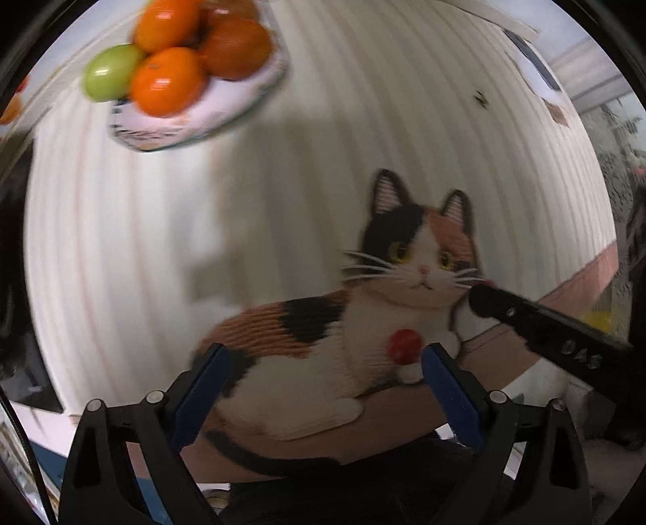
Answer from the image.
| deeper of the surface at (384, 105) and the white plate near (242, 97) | the surface at (384, 105) |
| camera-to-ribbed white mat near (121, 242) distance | 15.0 centimetres |
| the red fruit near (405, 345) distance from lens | 15.9 centimetres |
